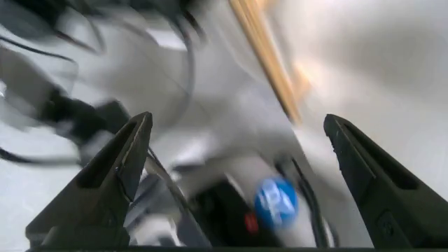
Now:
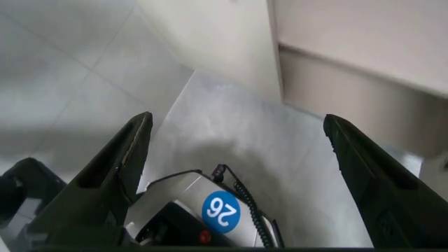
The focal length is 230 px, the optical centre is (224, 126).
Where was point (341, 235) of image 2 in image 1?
out of view
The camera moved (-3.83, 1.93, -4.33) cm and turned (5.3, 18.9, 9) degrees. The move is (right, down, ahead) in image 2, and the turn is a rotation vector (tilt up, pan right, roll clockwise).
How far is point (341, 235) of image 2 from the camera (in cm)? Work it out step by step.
Match in image 1: out of view, so can't triangulate
Depth ≈ 66.8 cm
